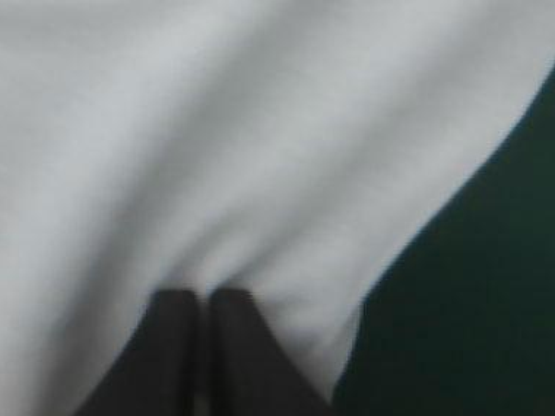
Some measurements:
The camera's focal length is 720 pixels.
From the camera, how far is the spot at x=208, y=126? about 108 millimeters
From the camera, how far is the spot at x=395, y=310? about 120 millimeters
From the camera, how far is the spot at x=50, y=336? about 113 millimeters
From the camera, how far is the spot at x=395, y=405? about 123 millimeters
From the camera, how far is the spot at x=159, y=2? about 102 millimeters
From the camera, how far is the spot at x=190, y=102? about 106 millimeters
